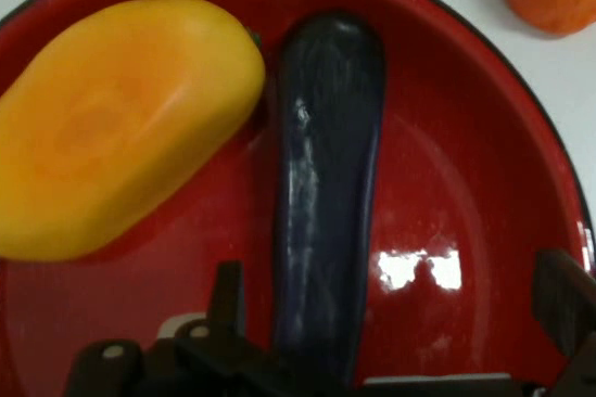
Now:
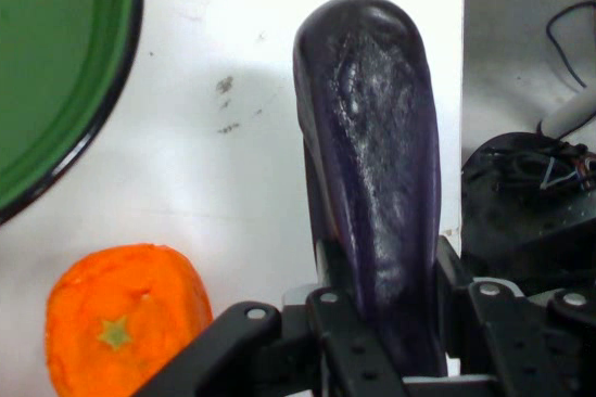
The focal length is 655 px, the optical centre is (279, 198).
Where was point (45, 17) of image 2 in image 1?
out of view
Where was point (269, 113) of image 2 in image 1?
out of view
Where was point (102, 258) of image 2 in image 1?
out of view
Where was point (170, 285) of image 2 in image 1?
out of view
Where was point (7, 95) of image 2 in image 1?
out of view
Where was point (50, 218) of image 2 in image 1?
out of view
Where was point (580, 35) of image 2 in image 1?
out of view
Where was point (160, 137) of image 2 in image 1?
out of view
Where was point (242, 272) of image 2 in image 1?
out of view
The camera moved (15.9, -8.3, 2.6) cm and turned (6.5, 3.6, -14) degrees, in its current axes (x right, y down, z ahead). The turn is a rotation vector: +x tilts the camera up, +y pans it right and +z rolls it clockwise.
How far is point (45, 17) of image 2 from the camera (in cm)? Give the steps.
In image 1: out of view, so can't triangulate
Estimated depth ≈ 26.0 cm
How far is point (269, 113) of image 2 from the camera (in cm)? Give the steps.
In image 1: out of view, so can't triangulate
Estimated depth ≈ 26.7 cm
